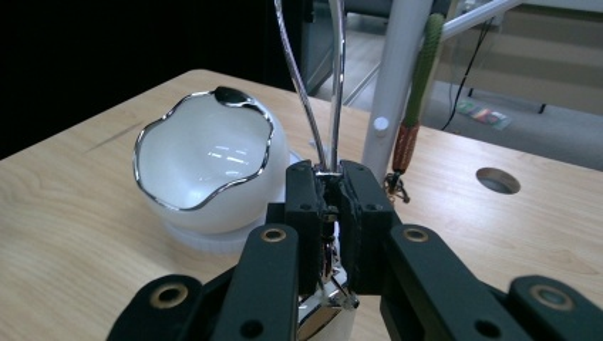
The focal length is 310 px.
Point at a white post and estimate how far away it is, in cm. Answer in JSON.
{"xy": [394, 78], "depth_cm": 17.9}
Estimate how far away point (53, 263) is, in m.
0.268
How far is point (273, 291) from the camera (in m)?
0.055
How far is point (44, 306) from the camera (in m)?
0.240
